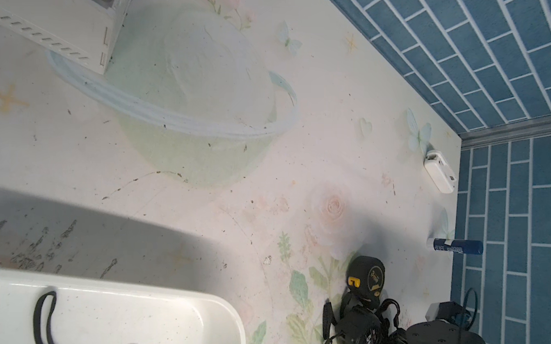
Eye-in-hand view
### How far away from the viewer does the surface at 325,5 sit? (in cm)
46.5

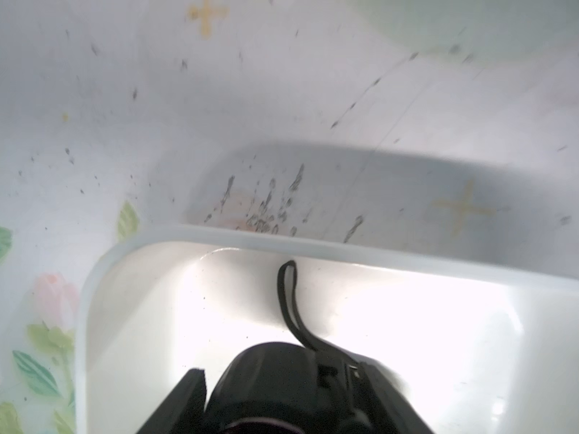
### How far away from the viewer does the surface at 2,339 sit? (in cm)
17.4

